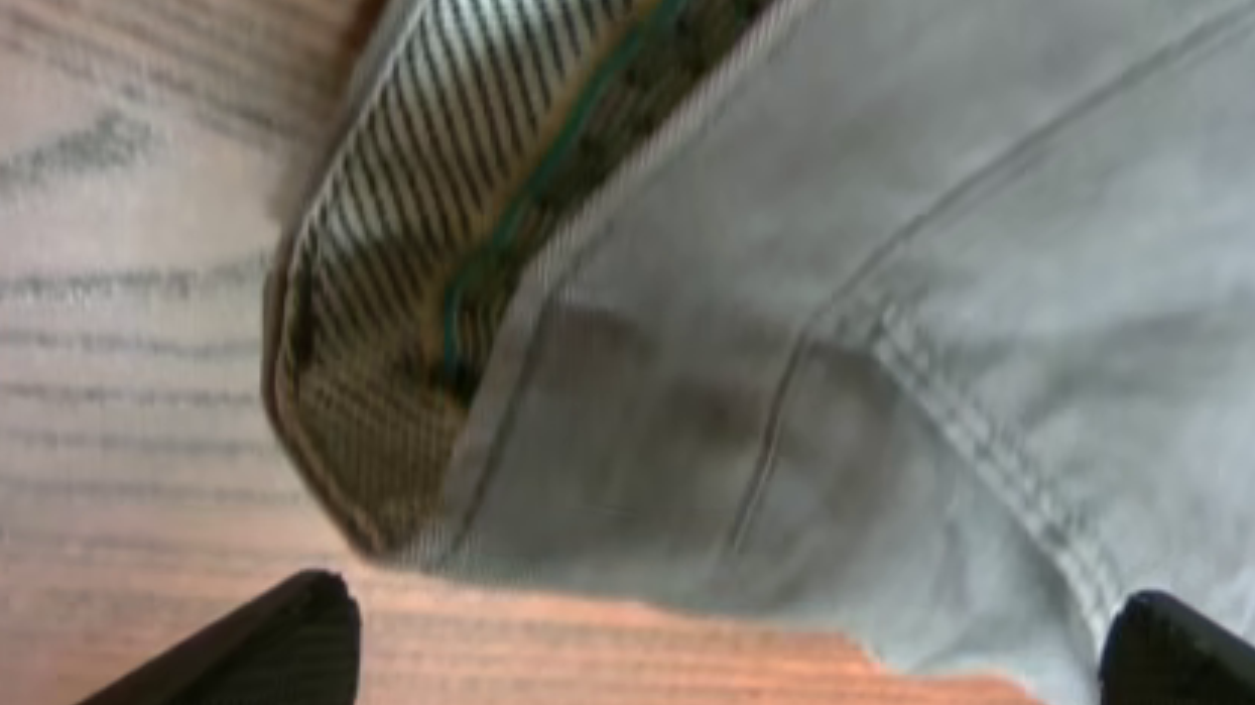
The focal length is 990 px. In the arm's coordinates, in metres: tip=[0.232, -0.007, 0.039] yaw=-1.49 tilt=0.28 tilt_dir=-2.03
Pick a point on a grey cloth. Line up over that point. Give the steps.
Grey cloth: pixel (1135, 270)
Going straight down, the gripper lands at: (645, 311)
Offset right in the picture ≈ 0.084 m
Offset up in the picture ≈ -0.009 m (as if seen from straight overhead; perspective puts the point's pixel above the landing spot)
Picture right, in the arm's axes = (cos(yaw), sin(yaw)) = (cos(-1.49), sin(-1.49)) = (0.081, -0.997)
Picture up, in the arm's axes = (-sin(yaw), cos(yaw)) = (0.997, 0.081)
Move = offset right × picture right + offset up × picture up = 0.084 × (0.081, -0.997) + (-0.009) × (0.997, 0.081) = (-0.002, -0.084) m
New position = tip + move = (0.232, -0.007) + (-0.002, -0.084) = (0.230, -0.091) m
Distance to move = √((-0.002)² + (-0.084)²) = 0.084 m
Lined up before moving (within 0.02 m)? 0.084 ≥ 0.02, so no
